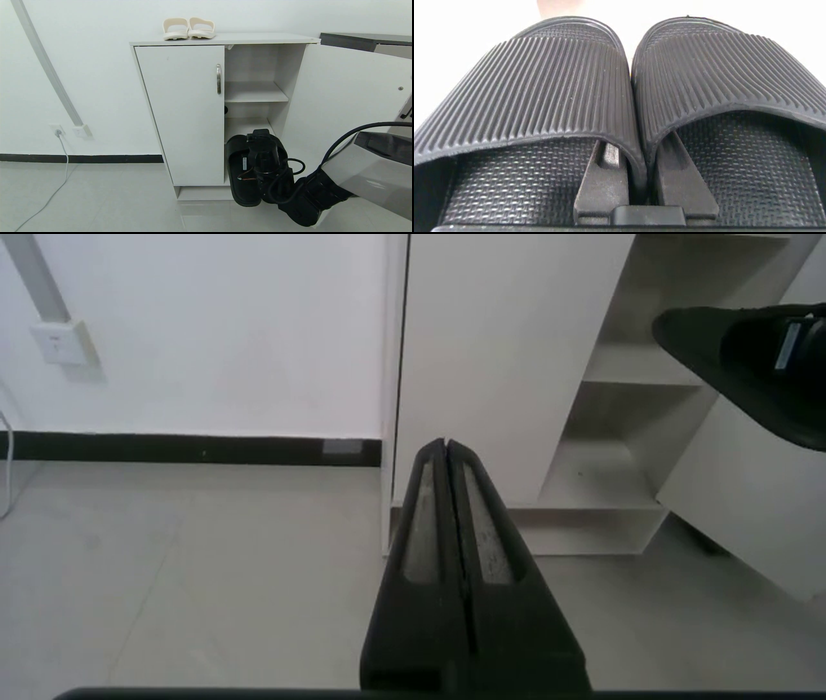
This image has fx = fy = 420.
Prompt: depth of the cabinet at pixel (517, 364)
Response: ~448mm

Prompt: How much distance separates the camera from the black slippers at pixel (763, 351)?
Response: ~288mm

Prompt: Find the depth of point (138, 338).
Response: ~609mm

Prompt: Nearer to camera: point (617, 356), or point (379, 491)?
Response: Point (617, 356)

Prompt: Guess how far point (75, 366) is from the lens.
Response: ~623mm

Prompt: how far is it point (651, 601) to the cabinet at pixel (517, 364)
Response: ~440mm

